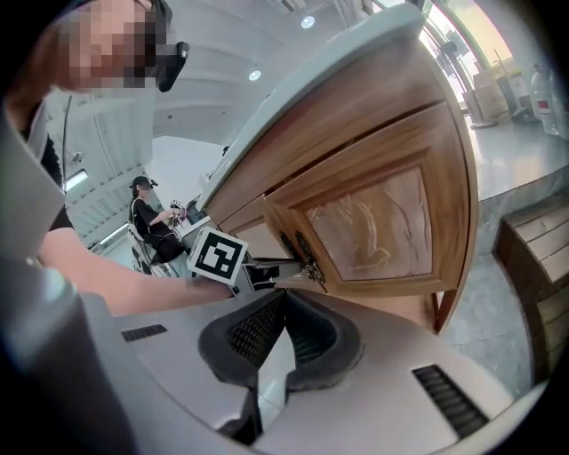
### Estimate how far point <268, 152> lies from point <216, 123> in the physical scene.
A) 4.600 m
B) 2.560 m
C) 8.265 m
C) 8.265 m

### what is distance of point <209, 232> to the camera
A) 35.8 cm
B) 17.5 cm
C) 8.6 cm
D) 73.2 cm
B) 17.5 cm

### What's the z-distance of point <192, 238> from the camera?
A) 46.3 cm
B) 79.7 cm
B) 79.7 cm

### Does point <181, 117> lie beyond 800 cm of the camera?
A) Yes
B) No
B) No

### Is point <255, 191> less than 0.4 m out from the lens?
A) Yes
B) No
A) Yes

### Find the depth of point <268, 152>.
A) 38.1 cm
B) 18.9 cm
B) 18.9 cm

